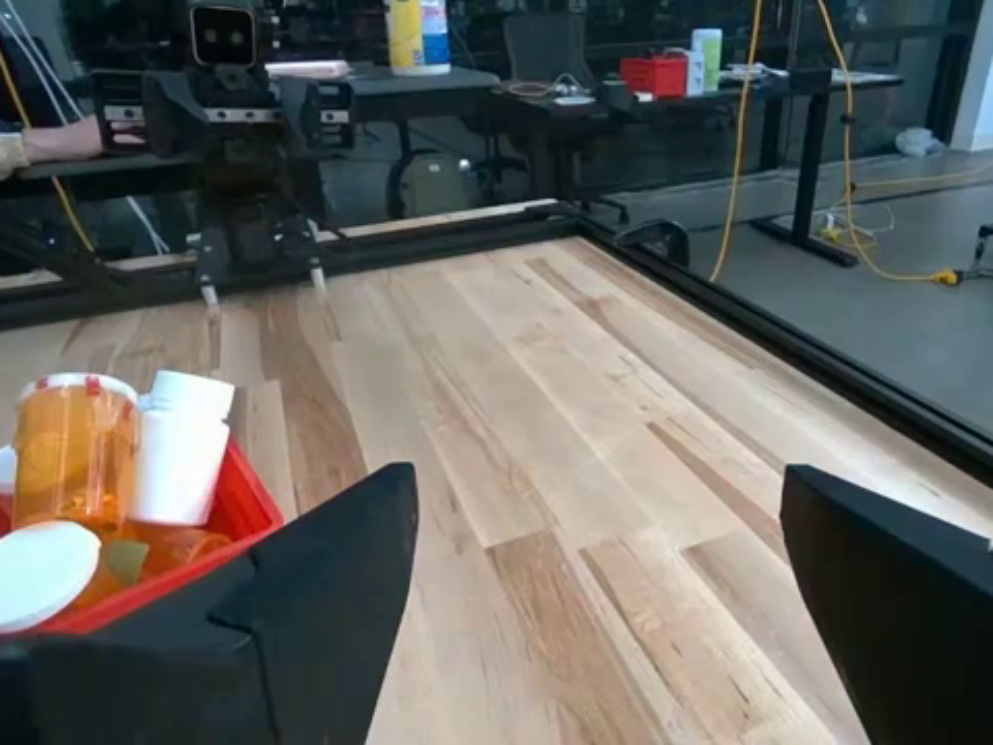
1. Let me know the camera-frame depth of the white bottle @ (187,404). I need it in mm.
311 mm.
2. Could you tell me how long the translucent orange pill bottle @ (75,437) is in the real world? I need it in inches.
2.4 in.
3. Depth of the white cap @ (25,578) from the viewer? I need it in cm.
24.4 cm.
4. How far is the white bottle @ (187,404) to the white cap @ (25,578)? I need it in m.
0.093 m.
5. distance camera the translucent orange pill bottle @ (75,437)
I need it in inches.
11.0 in.
